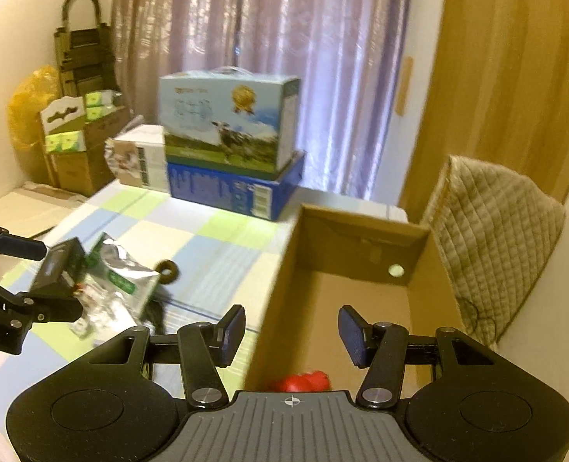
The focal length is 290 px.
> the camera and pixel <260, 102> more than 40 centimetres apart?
yes
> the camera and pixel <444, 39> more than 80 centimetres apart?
no
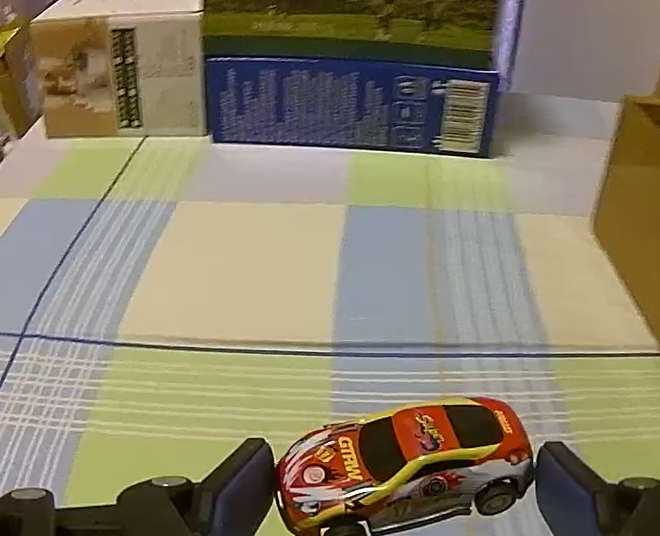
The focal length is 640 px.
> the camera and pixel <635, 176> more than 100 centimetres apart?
no
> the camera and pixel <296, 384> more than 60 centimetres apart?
no
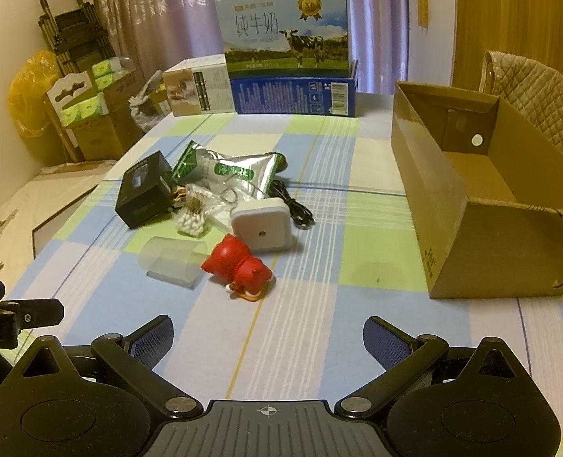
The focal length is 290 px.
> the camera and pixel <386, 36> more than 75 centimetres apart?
yes
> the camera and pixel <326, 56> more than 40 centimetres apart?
yes
